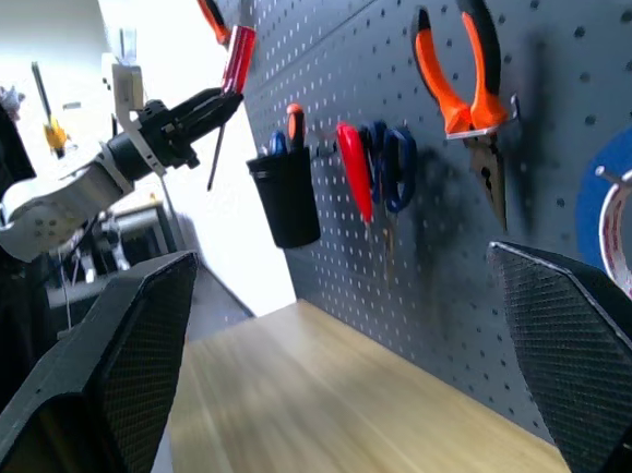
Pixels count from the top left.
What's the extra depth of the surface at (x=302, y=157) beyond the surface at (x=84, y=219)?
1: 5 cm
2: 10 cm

2: 10 cm

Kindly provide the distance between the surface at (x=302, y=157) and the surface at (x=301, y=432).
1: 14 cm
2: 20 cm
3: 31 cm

3: 31 cm

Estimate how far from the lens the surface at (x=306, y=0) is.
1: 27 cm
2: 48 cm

2: 48 cm

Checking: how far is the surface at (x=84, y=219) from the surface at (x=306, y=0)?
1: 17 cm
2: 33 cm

2: 33 cm

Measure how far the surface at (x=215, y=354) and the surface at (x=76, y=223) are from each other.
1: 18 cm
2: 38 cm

2: 38 cm

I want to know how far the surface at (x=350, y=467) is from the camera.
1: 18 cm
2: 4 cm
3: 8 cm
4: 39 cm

4: 39 cm

